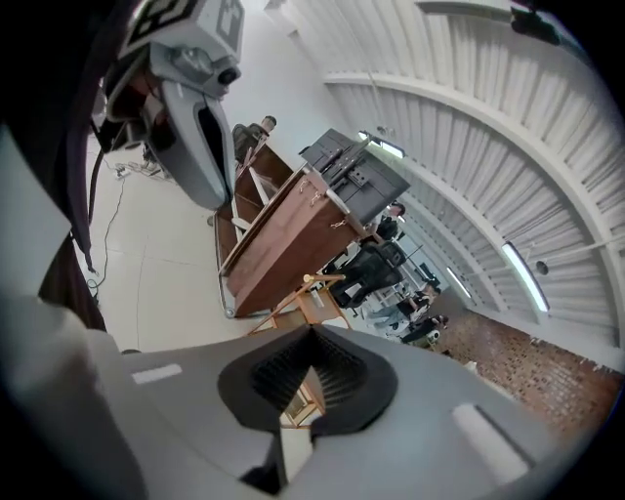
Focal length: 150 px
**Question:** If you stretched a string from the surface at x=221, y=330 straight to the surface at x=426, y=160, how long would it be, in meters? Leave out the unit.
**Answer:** 3.735

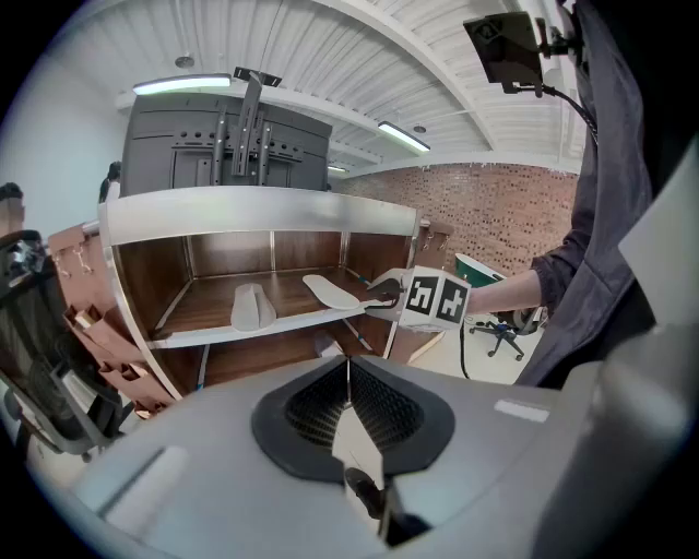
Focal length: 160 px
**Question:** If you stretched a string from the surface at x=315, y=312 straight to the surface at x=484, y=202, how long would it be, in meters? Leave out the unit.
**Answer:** 3.497

